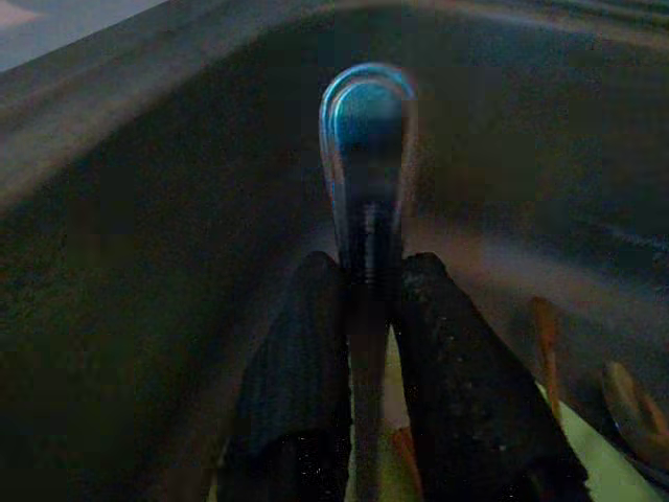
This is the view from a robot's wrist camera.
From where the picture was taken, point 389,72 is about 85 millimetres away.
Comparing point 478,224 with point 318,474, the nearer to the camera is point 318,474.
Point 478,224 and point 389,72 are 237 millimetres apart.
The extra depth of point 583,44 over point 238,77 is 43 millimetres.
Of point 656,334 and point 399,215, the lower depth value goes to point 399,215.
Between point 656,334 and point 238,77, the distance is 318 millimetres.
